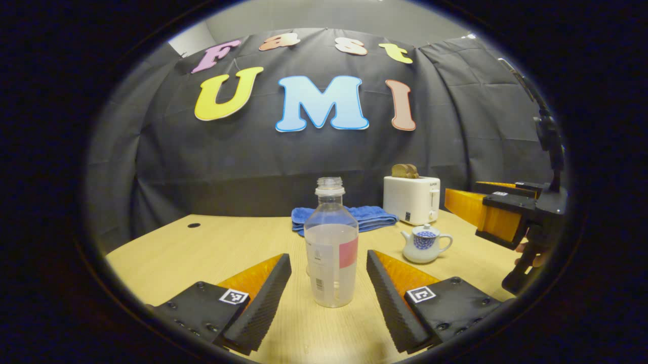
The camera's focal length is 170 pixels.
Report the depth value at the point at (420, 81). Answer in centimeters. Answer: roughly 60.2 cm
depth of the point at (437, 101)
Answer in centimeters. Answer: roughly 61.4 cm
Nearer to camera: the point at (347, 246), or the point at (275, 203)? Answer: the point at (347, 246)
